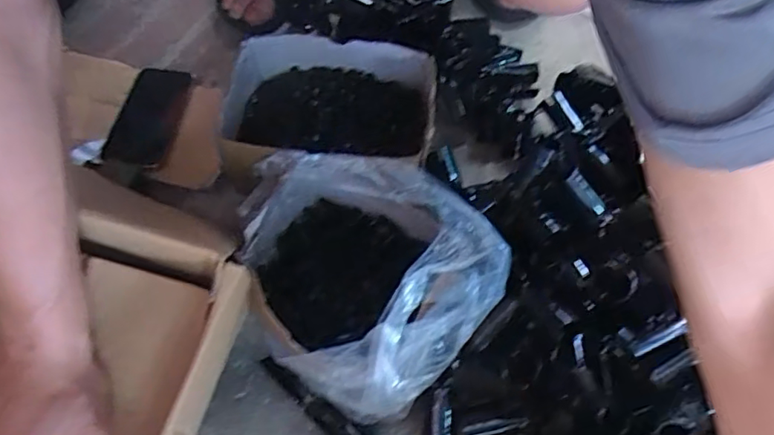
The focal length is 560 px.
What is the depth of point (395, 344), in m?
0.446
